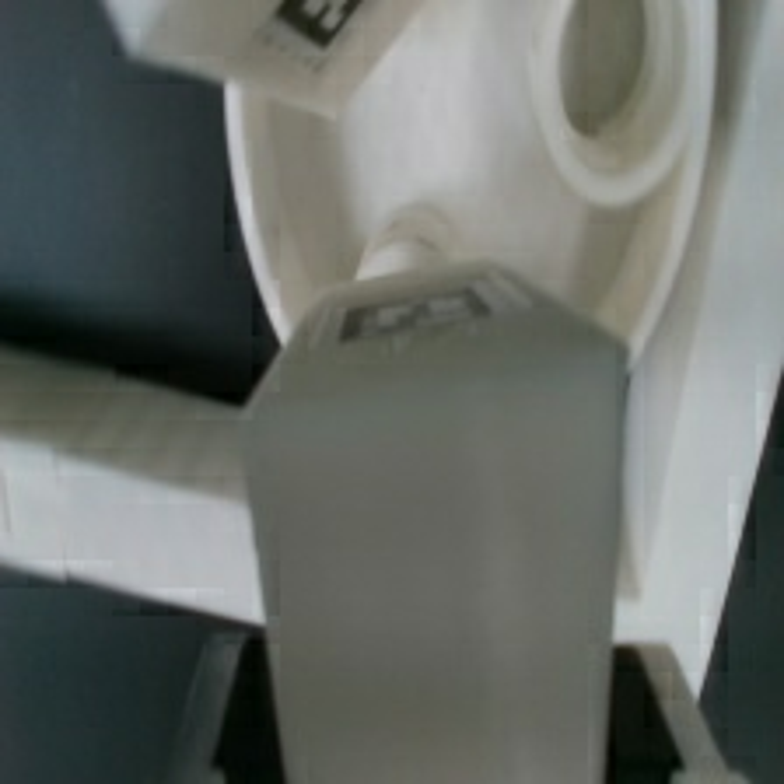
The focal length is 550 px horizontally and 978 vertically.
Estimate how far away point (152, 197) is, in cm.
15.8
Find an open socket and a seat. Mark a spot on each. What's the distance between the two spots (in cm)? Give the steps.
Open socket: at (617, 89), depth ≈ 13.4 cm
Seat: at (421, 159), depth ≈ 14.1 cm
Offset across the image ≈ 4.8 cm
Depth offset = 14.1 − 13.4 = 0.7 cm
Straight-line distance = √(offset across the image² + depth offset²) = √(4.8² + 0.7²) = 4.9 cm
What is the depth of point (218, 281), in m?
0.16
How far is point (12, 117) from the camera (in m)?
0.16
